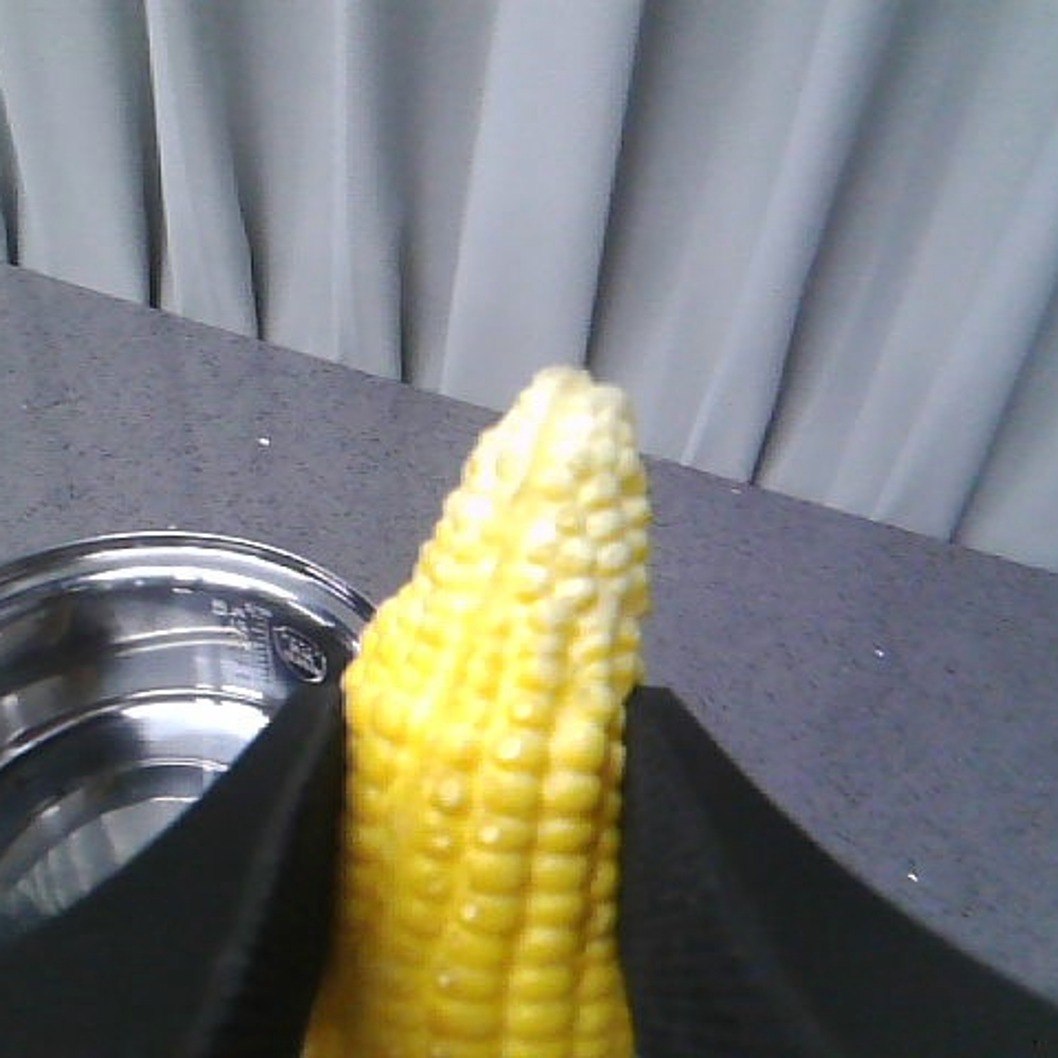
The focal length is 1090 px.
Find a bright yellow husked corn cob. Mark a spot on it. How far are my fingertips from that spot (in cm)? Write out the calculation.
Where the fingertips would meet: pixel (485, 763), depth ~ 12.0 cm
Bright yellow husked corn cob: pixel (488, 684), depth ~ 10.1 cm
Ahead = object depth - fingertip depth = 10.1 - 12.0 = -1.9 cm
Right of the fingertips ~ 0.0 cm
Down from the fingertips ~ -1.2 cm
Distance = sqrt(ahead**2 + right**2 + down**2) = sqrt((-1.9)**2 + 0.0**2 + (-1.2)**2) = 2.2 cm
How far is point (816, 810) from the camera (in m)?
0.521
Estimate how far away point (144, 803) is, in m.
0.463
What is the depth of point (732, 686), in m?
0.577
